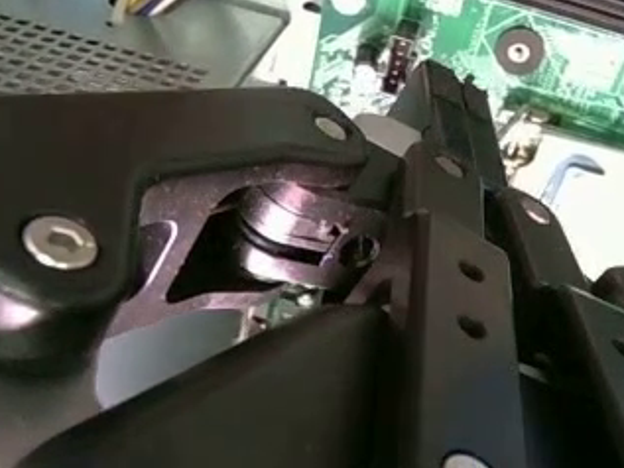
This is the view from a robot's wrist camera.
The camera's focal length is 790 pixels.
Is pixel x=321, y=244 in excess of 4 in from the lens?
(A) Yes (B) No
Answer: A
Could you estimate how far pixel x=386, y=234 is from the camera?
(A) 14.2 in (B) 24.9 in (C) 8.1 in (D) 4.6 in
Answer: D
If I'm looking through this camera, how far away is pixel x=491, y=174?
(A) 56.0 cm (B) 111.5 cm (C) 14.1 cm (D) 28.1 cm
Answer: C
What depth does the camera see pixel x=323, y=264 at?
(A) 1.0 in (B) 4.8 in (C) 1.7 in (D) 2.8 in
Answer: B
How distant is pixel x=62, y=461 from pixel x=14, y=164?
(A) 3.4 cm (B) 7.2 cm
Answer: A
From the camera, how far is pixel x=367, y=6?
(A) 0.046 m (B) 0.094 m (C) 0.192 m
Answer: C
